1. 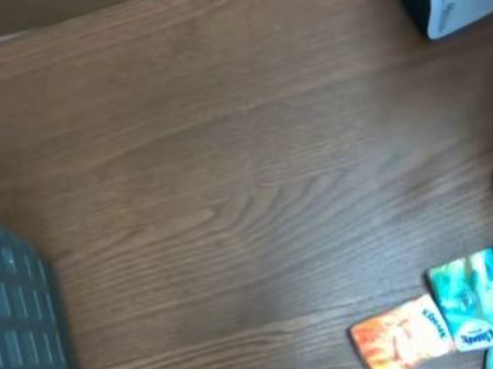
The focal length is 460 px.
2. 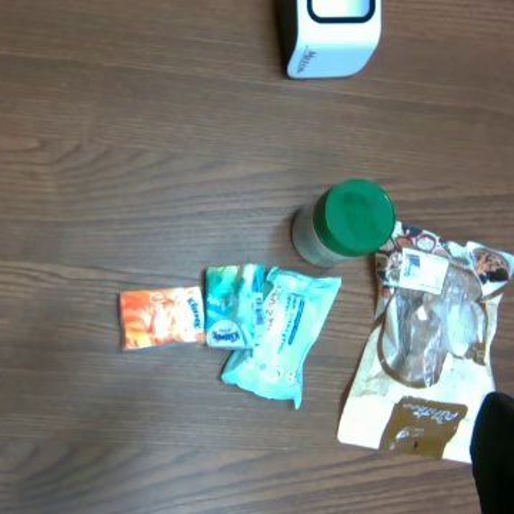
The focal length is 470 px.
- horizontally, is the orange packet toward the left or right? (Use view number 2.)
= left
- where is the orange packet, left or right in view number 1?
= right
